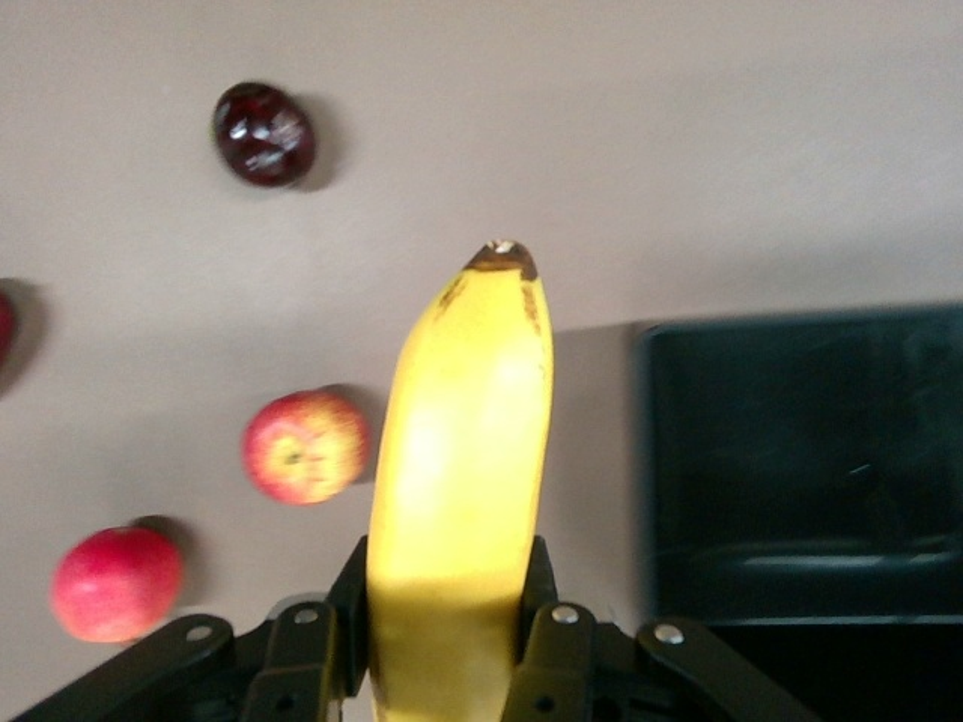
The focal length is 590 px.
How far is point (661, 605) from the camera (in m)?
0.418
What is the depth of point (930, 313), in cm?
36.4
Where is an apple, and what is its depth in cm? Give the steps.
Location: (306, 445)
Endpoints: (243, 447), (369, 447)
Apparent size = 369 - 243 = 126 px
True size ≈ 7.8 cm
Distance from the camera = focal length * true size / apparent size = 590 * 7.8 / 126 = 36.5 cm
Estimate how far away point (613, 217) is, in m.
0.371
